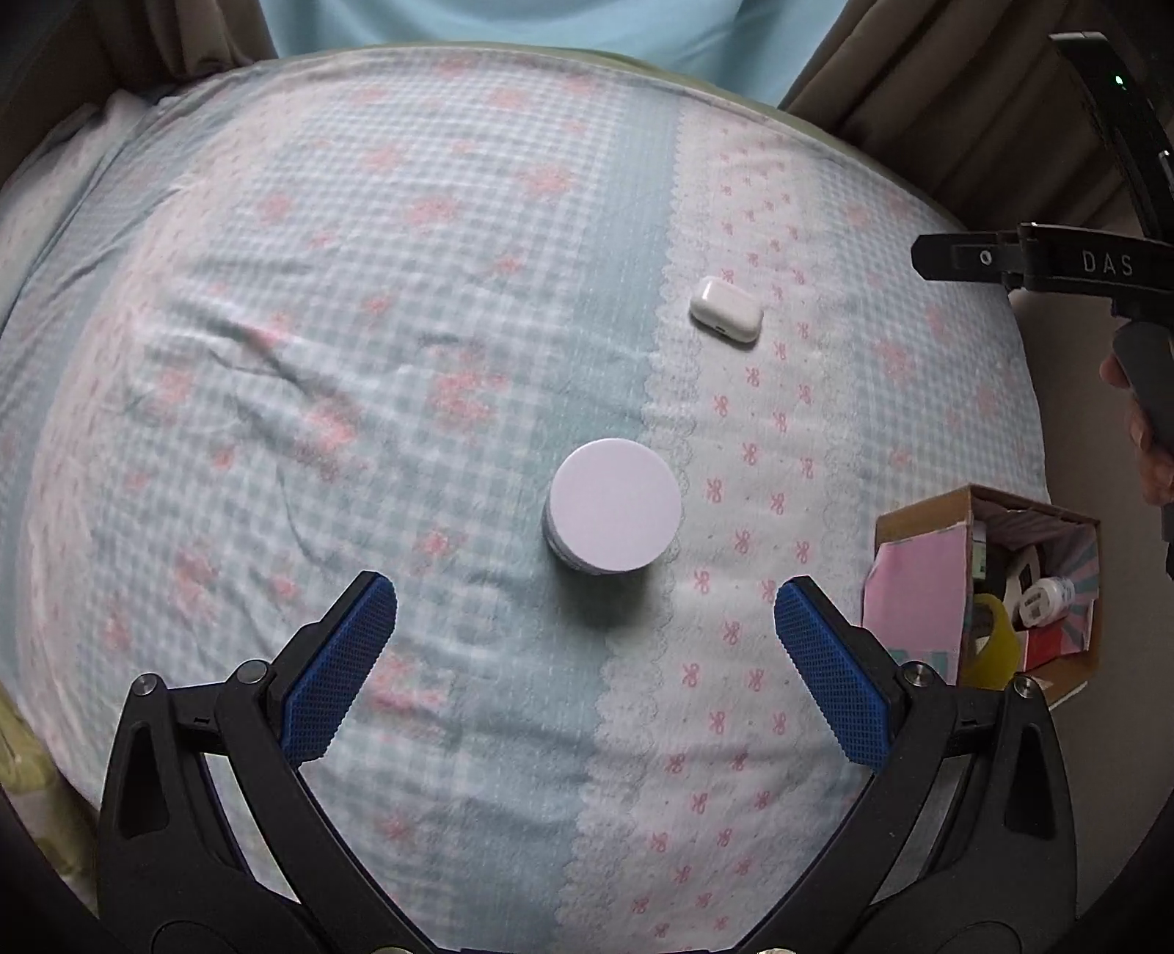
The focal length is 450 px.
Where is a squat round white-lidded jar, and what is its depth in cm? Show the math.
Position in the image: (615, 507)
Opposite edges: (598, 575), (628, 439)
Size in the image = √((628 - 598)² + (575 - 439)²) = 139 px
Actual size ≈ 7.2 cm
Depth = focal length · actual size / size in the image = 450 · 7.2 / 139 = 23.3 cm
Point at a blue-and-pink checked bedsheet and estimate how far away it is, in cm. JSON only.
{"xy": [412, 309], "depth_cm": 29.4}
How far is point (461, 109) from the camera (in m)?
0.371
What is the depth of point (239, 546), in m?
0.224
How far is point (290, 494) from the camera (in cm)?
24.3
